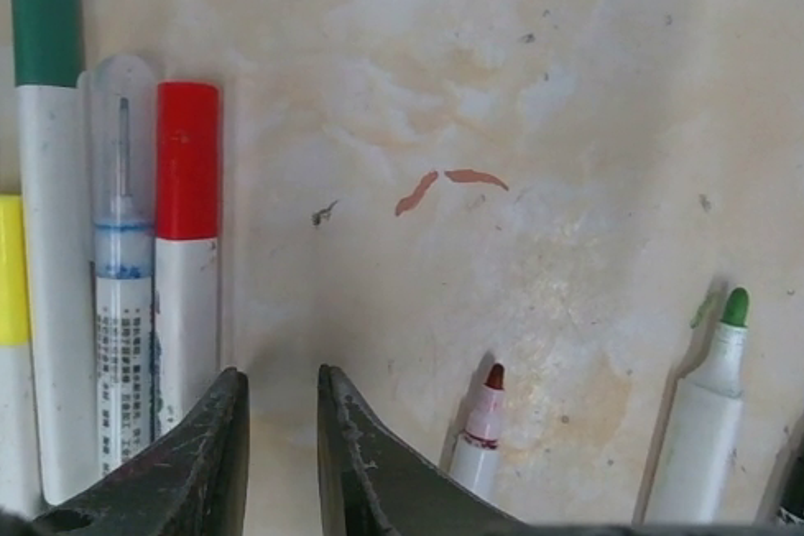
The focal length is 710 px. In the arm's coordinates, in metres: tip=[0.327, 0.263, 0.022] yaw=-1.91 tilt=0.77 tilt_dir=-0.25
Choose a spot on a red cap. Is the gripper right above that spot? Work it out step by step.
Red cap: at (188, 99)
Going straight down, the gripper lands at: (286, 377)
Offset right in the picture ≈ -0.019 m
Offset up in the picture ≈ 0.057 m
Picture right, in the arm's axes = (cos(yaw), sin(yaw)) = (cos(-1.91), sin(-1.91)) = (-0.333, -0.943)
Picture up, in the arm's axes = (-sin(yaw), cos(yaw)) = (0.943, -0.333)
Move = offset right × picture right + offset up × picture up = -0.019 × (-0.333, -0.943) + 0.057 × (0.943, -0.333) = (0.060, -0.001) m
Goal = tip + move = (0.327, 0.263) + (0.060, -0.001) = (0.387, 0.262) m
Length of the move = √(0.060² + (-0.001)²) = 0.060 m
Lined up (within 0.02 m)? 0.060 ≥ 0.02, so no
